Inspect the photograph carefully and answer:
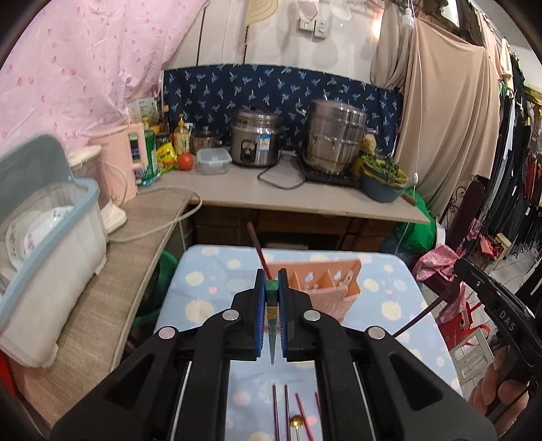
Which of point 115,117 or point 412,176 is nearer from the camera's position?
point 115,117

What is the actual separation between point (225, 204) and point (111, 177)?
0.403m

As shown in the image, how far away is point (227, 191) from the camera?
762 mm

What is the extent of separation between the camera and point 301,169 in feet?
3.422

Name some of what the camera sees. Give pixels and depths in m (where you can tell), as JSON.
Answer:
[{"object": "gold spoon", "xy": [297, 423]}, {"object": "pink perforated utensil caddy", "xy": [325, 282], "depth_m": 0.375}, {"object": "planet-print counter", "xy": [210, 282], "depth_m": 0.466}, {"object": "green chopstick", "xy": [272, 305]}]

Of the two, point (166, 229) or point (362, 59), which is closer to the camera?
point (166, 229)

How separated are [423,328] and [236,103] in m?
1.282

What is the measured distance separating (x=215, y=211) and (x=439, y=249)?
124.0cm

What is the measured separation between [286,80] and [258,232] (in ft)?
2.703

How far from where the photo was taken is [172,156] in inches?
34.49

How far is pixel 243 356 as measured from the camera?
0.064 metres

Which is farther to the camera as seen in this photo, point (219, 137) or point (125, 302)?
point (219, 137)

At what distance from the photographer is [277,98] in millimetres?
1015

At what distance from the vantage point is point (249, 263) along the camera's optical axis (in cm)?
53.4

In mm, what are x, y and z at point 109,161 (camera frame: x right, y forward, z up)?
(-483, 463, 173)

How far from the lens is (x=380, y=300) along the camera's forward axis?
0.453 m

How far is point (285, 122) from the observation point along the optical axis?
1114 mm

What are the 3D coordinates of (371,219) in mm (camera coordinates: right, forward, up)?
(477, 916, -1)
